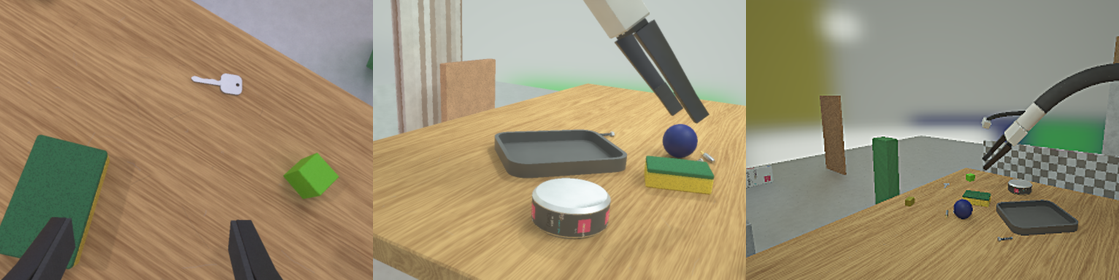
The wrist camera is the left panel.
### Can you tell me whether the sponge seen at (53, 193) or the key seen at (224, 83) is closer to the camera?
The sponge is the nearer one.

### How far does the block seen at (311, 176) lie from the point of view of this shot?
248 millimeters from the camera.

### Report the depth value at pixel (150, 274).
Around 227 millimeters.

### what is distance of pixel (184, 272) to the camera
Roughly 233 millimeters.

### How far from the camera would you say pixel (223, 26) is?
It's about 314 millimeters away.

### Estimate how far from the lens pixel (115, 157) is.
Somewhere near 249 millimeters.

